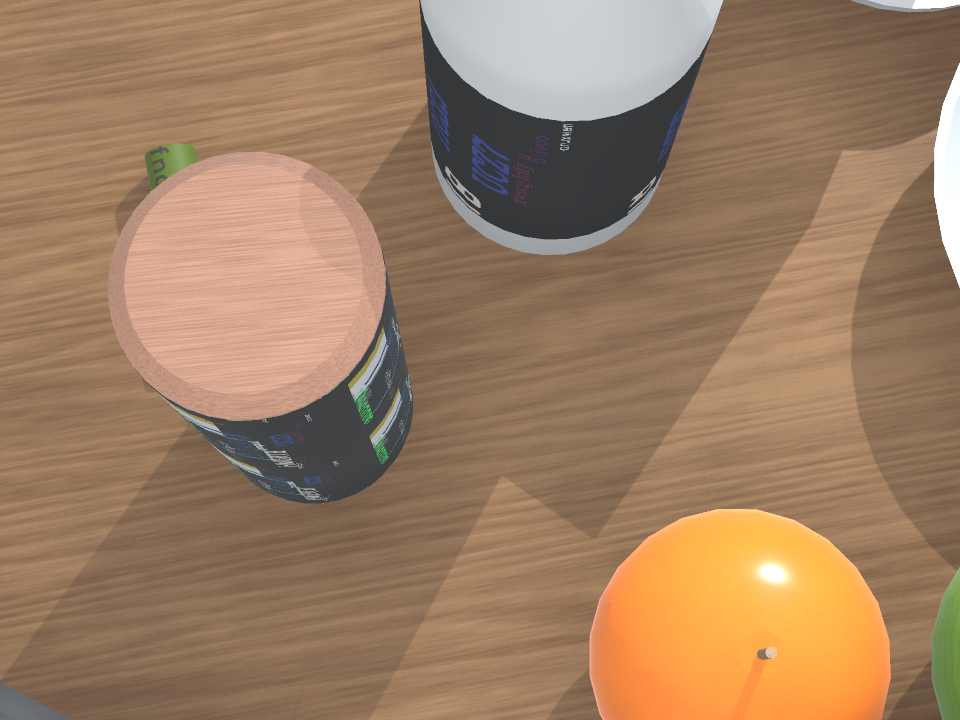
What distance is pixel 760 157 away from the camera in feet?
1.419

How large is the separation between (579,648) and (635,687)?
0.057 m

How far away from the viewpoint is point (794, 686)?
33.6cm

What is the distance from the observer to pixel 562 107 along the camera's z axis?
320mm

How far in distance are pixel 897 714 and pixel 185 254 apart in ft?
0.754

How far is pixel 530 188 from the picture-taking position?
1.222 ft

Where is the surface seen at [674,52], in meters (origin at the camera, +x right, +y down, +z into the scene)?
(0.040, -0.063, 0.311)

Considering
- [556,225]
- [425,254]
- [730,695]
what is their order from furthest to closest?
1. [425,254]
2. [556,225]
3. [730,695]

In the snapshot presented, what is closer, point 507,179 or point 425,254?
point 507,179

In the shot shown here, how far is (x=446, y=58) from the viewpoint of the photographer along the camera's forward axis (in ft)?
1.079

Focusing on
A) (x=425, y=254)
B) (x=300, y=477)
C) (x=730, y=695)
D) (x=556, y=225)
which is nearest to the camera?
(x=730, y=695)

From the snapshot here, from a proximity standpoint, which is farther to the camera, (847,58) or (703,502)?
(847,58)

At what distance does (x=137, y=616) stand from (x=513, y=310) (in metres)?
0.131

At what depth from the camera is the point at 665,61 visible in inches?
12.25

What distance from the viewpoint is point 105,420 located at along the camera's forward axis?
416 mm

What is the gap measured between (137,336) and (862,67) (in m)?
0.247

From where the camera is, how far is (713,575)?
345 mm

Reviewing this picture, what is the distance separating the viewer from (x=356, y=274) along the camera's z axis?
286 mm

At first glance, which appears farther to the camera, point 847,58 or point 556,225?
point 847,58

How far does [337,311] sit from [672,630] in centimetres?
11.5

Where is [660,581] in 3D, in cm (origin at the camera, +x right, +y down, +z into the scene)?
(4.2, 5.1, 35.0)

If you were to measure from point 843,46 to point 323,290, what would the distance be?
22.0 cm

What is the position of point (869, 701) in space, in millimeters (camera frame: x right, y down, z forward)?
(89, 78, 345)
